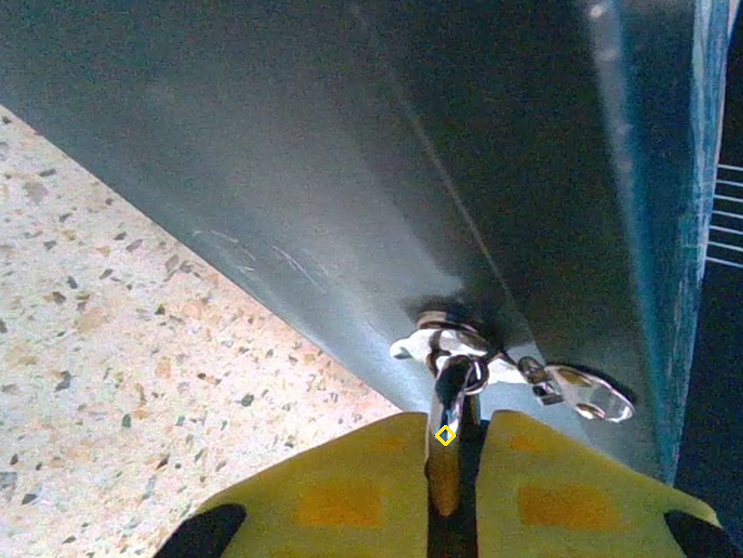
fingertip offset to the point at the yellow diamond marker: 0.0 inches left, then 0.6 inches up, then 0.5 inches back.
